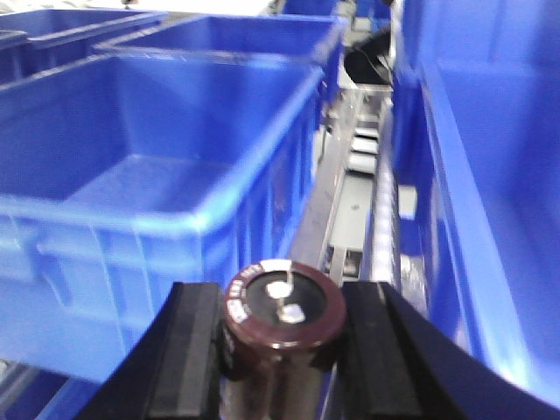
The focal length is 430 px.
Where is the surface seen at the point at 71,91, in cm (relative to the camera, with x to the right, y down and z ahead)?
(-25.1, -12.7, 53.3)

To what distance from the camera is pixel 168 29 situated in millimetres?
816

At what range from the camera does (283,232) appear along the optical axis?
0.494 metres

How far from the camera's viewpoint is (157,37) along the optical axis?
77.7 centimetres

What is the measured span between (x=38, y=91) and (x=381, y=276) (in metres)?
0.422

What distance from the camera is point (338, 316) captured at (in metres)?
0.094

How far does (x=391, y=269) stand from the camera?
0.489 meters

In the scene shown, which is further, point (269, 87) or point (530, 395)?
point (269, 87)

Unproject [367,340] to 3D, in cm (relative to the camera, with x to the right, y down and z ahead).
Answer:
(1.7, 2.9, 8.9)

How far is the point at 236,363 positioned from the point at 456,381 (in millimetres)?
43

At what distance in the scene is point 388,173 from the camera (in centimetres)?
68.2

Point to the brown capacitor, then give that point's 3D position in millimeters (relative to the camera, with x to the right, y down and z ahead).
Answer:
(282, 328), at (0, 27, 89)

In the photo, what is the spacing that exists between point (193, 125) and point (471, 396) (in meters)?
0.609

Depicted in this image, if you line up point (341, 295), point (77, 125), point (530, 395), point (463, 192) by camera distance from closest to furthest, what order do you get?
point (530, 395)
point (341, 295)
point (463, 192)
point (77, 125)

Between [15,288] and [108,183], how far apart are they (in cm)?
32.9

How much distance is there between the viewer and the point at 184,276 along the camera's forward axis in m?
0.248

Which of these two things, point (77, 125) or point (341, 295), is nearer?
point (341, 295)

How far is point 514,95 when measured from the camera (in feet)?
1.679
